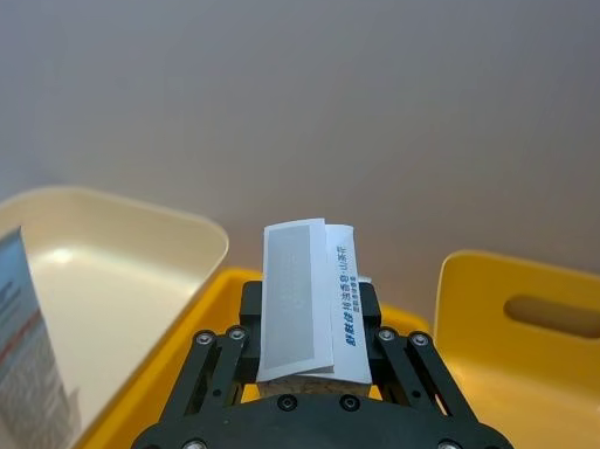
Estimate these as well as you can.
direct distance point x=193, y=14–point x=253, y=45 (millimetres) = 57
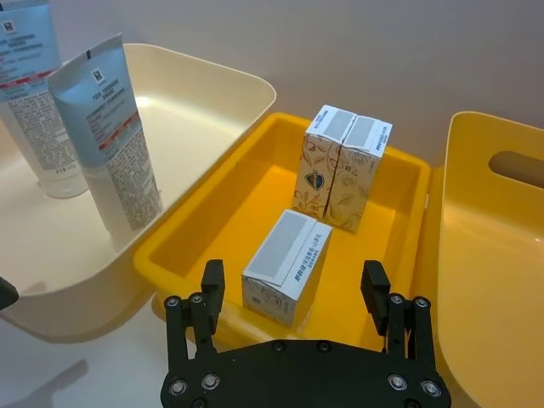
direct distance point x=108, y=30–point x=467, y=212 (millimetres) = 541
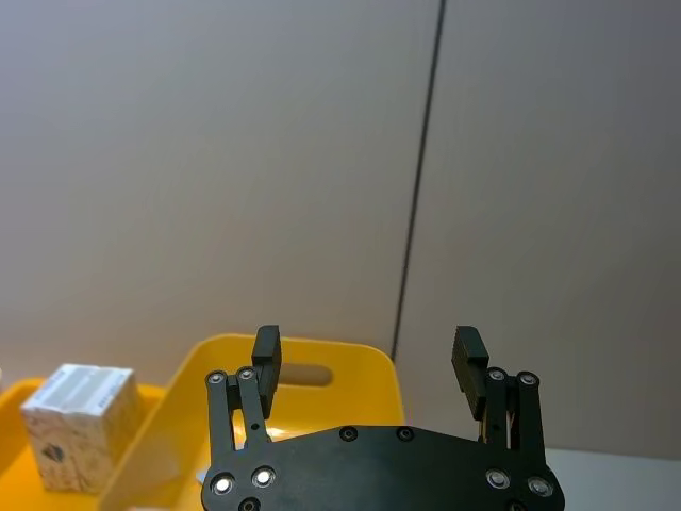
direct distance point x=445, y=242–point x=110, y=346 (millimetres) = 388
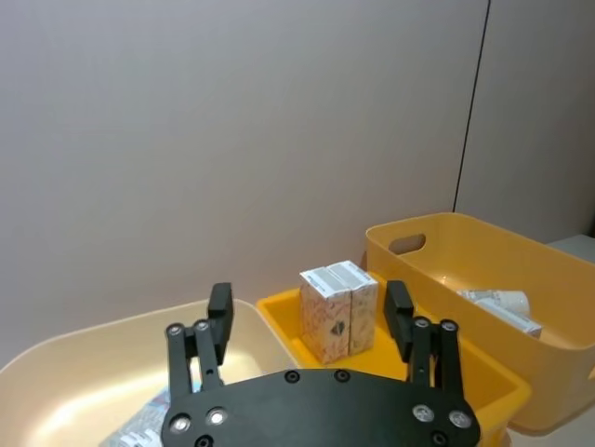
direct distance point x=487, y=248–point x=509, y=325 (millimetres) = 264
